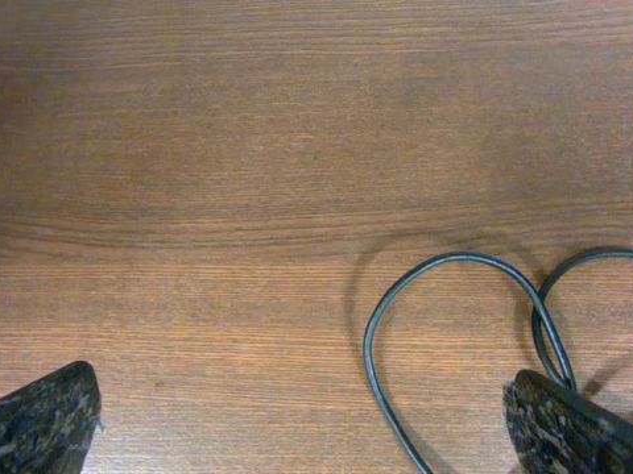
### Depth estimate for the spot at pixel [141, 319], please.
30.5 cm

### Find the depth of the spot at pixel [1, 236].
33.3 cm

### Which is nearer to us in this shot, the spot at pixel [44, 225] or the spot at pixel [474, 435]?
the spot at pixel [474, 435]

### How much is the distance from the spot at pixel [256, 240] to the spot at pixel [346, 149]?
9.7 cm

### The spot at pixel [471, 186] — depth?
31.1 cm

